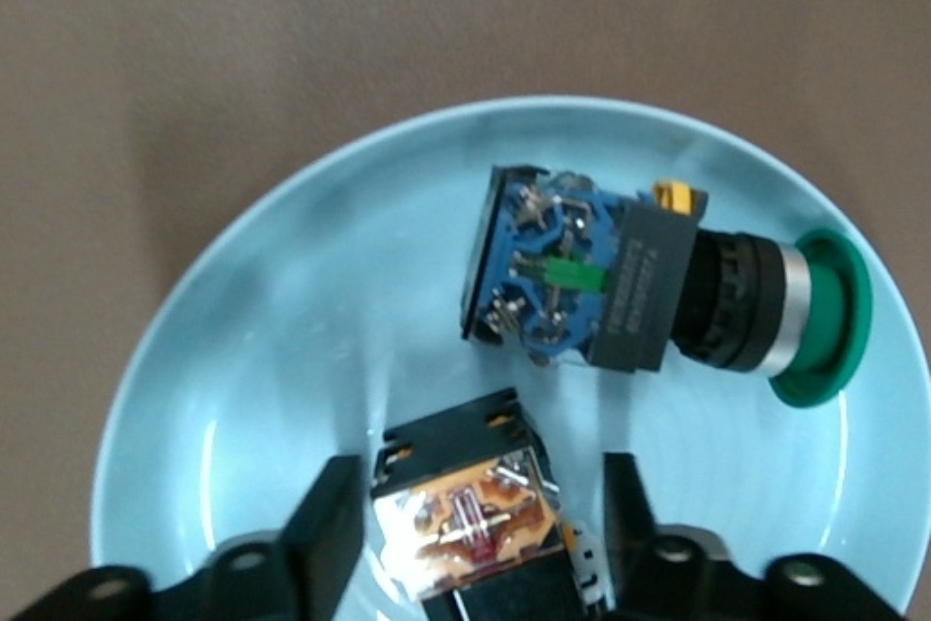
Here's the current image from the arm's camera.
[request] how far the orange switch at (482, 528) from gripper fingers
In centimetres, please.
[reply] approximately 3.1cm
